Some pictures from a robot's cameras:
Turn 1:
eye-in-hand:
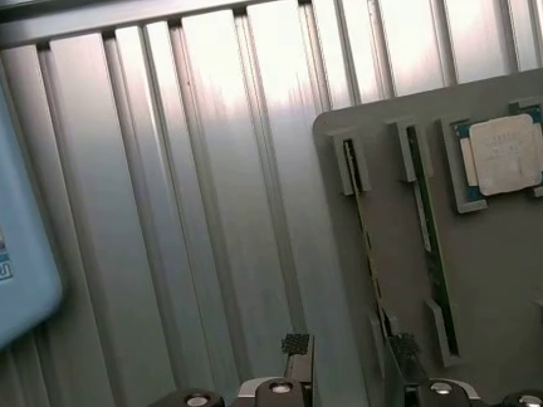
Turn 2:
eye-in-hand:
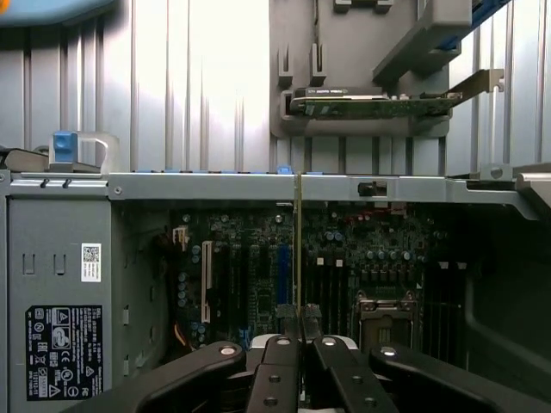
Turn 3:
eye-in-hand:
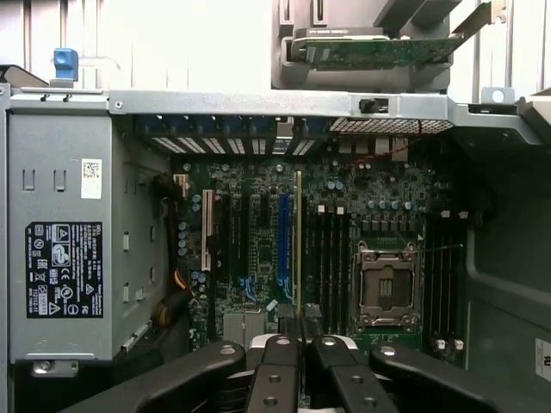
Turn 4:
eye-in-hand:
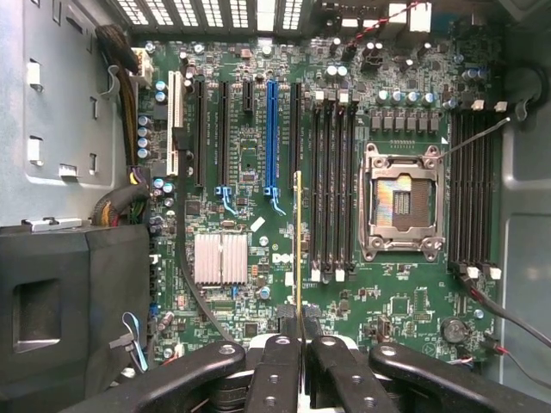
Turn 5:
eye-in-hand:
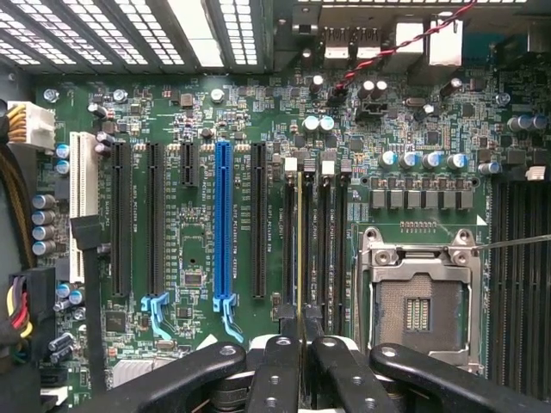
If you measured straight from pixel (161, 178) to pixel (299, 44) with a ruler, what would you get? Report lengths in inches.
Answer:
4.3 inches
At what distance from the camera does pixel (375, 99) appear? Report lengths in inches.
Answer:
7.8 inches
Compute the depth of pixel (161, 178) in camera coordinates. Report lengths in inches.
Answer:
7.7 inches
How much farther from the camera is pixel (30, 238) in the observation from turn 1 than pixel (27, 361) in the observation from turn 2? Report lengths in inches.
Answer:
2.4 inches
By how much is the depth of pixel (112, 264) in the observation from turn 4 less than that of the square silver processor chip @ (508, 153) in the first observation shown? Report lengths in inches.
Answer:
2.9 inches
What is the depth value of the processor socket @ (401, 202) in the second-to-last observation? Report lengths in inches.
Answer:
11.7 inches
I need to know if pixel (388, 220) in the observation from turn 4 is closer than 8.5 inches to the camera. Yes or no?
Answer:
no
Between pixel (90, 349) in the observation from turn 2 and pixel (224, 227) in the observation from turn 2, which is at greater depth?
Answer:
pixel (224, 227) in the observation from turn 2
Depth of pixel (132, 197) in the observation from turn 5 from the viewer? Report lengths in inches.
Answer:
8.0 inches
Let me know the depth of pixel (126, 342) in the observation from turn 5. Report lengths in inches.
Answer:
8.1 inches
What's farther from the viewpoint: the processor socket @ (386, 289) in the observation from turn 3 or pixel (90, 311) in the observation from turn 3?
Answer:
the processor socket @ (386, 289) in the observation from turn 3
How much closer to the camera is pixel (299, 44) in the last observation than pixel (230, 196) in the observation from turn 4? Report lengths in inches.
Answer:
4.0 inches
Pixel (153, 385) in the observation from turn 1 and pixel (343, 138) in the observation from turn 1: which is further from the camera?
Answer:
pixel (153, 385) in the observation from turn 1
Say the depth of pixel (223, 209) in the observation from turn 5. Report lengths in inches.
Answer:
7.7 inches
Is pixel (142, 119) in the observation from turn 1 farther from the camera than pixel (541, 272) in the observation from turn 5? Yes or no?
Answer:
yes
